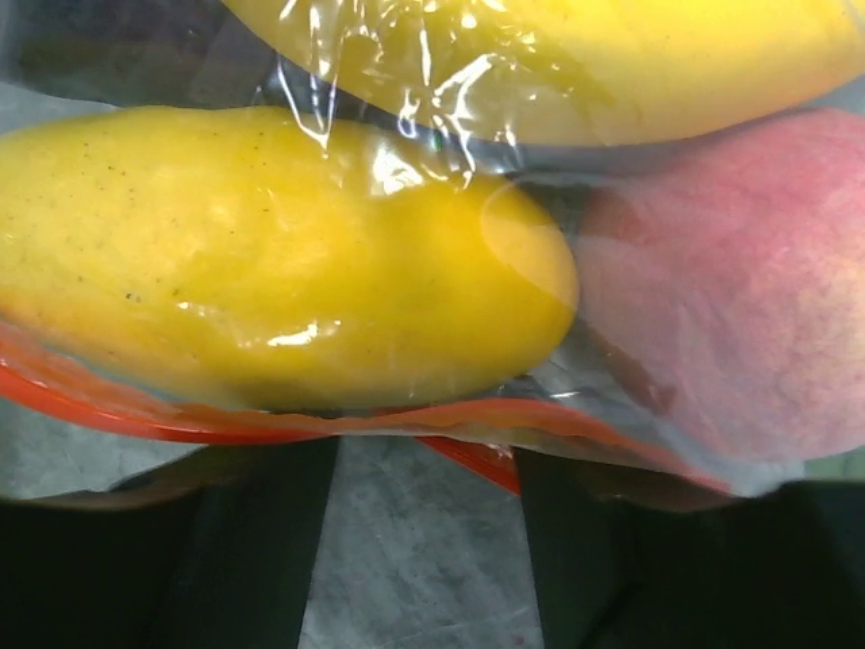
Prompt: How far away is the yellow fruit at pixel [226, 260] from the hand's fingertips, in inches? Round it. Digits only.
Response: 3

